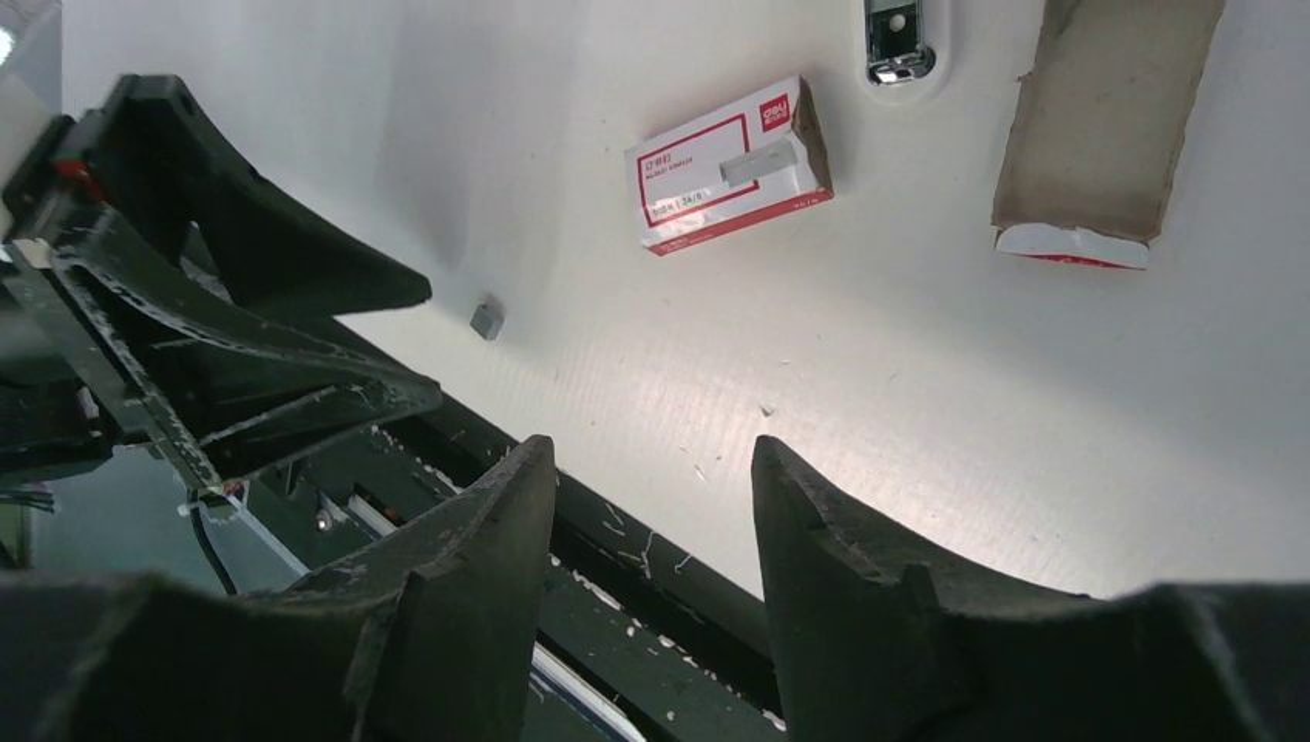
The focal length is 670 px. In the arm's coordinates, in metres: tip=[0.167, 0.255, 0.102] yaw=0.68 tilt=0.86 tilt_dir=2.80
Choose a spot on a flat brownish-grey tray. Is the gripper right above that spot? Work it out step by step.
Flat brownish-grey tray: pixel (1105, 116)
Spot straight below the gripper: (799, 376)
Error right in the image ≈ 0.082 m
Error up in the image ≈ 0.079 m
Image right, in the arm's axes = (cos(yaw), sin(yaw)) = (cos(0.68), sin(0.68)) = (0.778, 0.629)
Image up, in the arm's axes = (-sin(yaw), cos(yaw)) = (-0.629, 0.778)
Move = error right · image right + error up · image up = 0.082 · (0.778, 0.629) + 0.079 · (-0.629, 0.778) = (0.014, 0.113) m
New position = tip + move = (0.167, 0.255) + (0.014, 0.113) = (0.181, 0.368) m
Distance to move = √(0.014² + 0.113²) = 0.114 m
Lined up (within 0.02 m)? 0.114 ≥ 0.02, so no
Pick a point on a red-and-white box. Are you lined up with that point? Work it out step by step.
Red-and-white box: pixel (726, 163)
Spot straight below the gripper: (799, 376)
Error right in the image ≈ -0.022 m
Error up in the image ≈ 0.070 m
Image right, in the arm's axes = (cos(yaw), sin(yaw)) = (cos(0.68), sin(0.68)) = (0.778, 0.629)
Image up, in the arm's axes = (-sin(yaw), cos(yaw)) = (-0.629, 0.778)
Move = error right · image right + error up · image up = -0.022 · (0.778, 0.629) + 0.070 · (-0.629, 0.778) = (-0.061, 0.041) m
New position = tip + move = (0.167, 0.255) + (-0.061, 0.041) = (0.106, 0.296) m
Distance to move = √((-0.061)² + 0.041²) = 0.073 m
Lined up (within 0.02 m)? 0.073 ≥ 0.02, so no
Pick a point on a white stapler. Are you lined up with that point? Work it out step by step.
White stapler: pixel (901, 37)
Spot straight below the gripper: (799, 376)
Error right in the image ≈ 0.030 m
Error up in the image ≈ 0.103 m
Image right, in the arm's axes = (cos(yaw), sin(yaw)) = (cos(0.68), sin(0.68)) = (0.778, 0.629)
Image up, in the arm's axes = (-sin(yaw), cos(yaw)) = (-0.629, 0.778)
Move = error right · image right + error up · image up = 0.030 · (0.778, 0.629) + 0.103 · (-0.629, 0.778) = (-0.041, 0.099) m
New position = tip + move = (0.167, 0.255) + (-0.041, 0.099) = (0.126, 0.354) m
Distance to move = √((-0.041)² + 0.099²) = 0.107 m
Lined up (within 0.02 m)? 0.107 ≥ 0.02, so no
